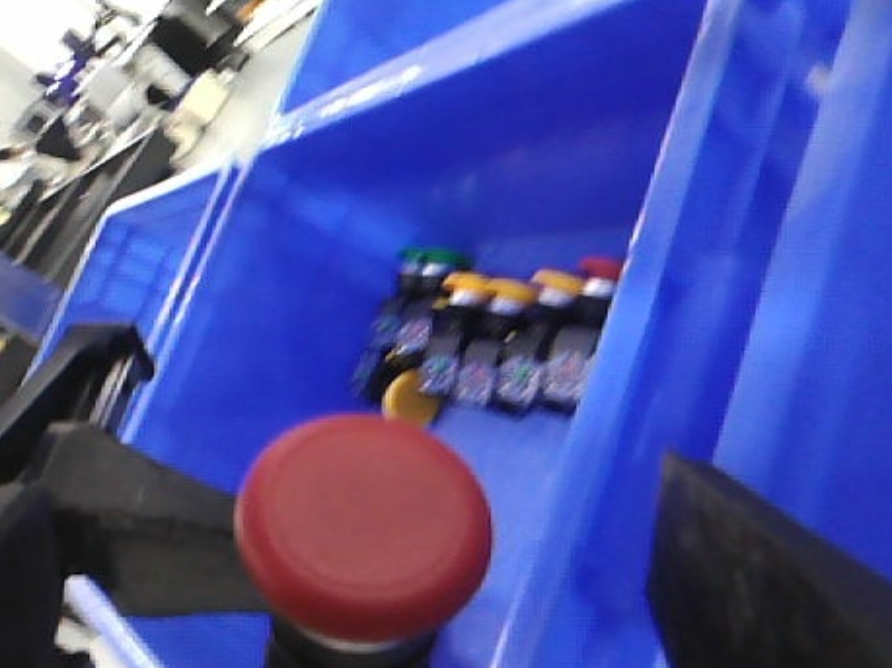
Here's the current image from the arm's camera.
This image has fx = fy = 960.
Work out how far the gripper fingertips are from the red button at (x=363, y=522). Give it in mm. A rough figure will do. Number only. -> 19
